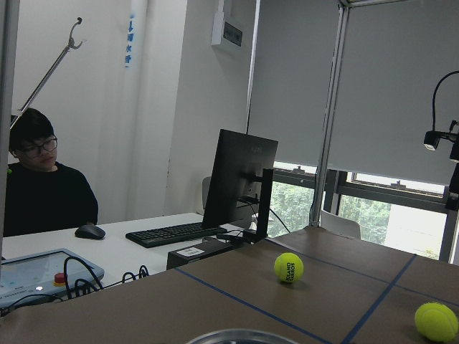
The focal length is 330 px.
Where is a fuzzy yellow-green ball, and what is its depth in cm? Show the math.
Position in the image: (289, 268)
Edges: (282, 254), (295, 280)
Span in the image = √((295 − 282)² + (280 − 254)²) = 29 px
Real span ≈ 6.6 cm
Depth = focal length × real span ÷ span in the image = 330 × 6.6 ÷ 29 = 75.1 cm
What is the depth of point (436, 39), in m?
2.343
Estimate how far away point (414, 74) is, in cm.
241.5
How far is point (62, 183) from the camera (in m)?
1.512
